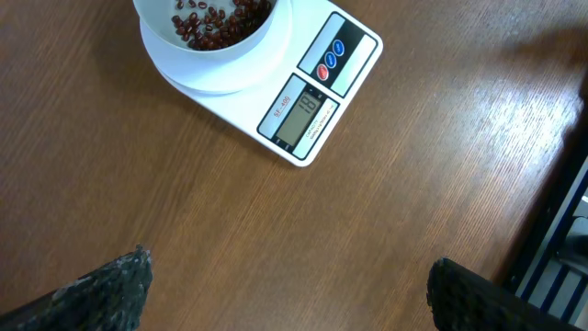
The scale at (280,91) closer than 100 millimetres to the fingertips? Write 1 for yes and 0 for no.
0
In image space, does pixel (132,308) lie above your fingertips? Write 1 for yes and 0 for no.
0
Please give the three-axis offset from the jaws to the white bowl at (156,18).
Left: 118 millimetres, up: 74 millimetres, forward: 212 millimetres
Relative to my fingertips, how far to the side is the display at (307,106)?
Right: 13 millimetres
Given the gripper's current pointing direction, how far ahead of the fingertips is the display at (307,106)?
Approximately 217 millimetres
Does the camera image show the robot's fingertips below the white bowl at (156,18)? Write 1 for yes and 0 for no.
1
